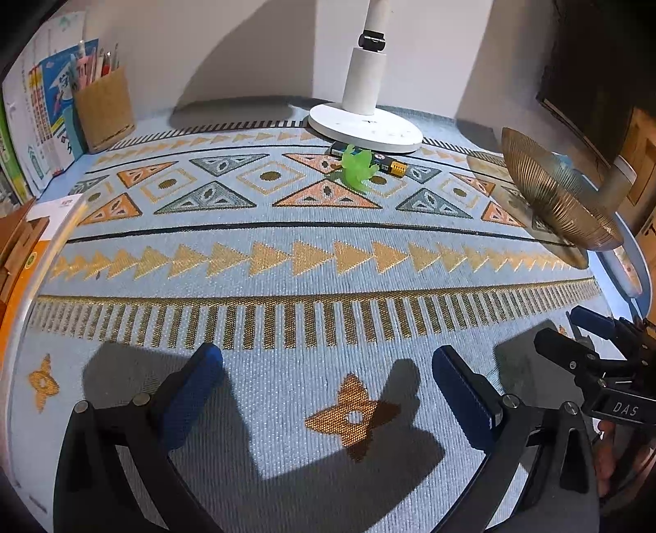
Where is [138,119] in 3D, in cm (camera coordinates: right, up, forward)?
(-33.5, 27.9, 29.5)

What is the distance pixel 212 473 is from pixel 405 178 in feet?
0.905

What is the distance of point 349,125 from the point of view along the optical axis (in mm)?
266

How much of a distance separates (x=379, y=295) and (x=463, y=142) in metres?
0.395

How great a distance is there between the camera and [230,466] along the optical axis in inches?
3.20

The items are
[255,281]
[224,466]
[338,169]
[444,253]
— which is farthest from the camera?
[338,169]

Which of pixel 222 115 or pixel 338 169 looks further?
pixel 222 115

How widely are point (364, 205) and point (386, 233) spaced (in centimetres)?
3.3

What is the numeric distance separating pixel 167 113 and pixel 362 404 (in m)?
0.483

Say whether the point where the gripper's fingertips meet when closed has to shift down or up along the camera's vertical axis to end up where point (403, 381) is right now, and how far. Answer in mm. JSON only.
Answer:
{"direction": "down", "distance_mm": 20}

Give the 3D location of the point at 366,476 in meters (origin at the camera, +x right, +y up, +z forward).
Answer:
(0.019, -0.091, 0.085)

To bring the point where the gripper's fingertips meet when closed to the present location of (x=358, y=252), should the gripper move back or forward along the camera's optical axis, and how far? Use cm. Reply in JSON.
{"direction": "forward", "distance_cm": 3.3}

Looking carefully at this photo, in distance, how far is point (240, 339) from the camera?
119 mm

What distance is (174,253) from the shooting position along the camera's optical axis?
14.5 centimetres

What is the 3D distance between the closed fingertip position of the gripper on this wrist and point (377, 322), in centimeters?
3.0

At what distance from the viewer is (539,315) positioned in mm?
151

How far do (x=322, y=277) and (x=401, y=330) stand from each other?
5.5cm

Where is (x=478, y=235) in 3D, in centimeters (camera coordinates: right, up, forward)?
(13.9, 3.5, 19.7)

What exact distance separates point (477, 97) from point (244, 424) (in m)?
0.568

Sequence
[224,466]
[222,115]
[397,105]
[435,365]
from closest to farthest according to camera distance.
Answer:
[224,466]
[435,365]
[222,115]
[397,105]

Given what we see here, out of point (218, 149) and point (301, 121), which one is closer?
point (218, 149)

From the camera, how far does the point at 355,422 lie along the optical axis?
0.101 metres

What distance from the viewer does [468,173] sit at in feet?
0.913

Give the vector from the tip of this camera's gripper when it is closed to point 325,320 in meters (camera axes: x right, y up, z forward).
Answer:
(0.001, 0.010, 0.001)

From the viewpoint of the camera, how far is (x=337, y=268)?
15.4 centimetres

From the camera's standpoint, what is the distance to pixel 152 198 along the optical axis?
17.7cm

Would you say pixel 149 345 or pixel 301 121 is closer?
pixel 149 345
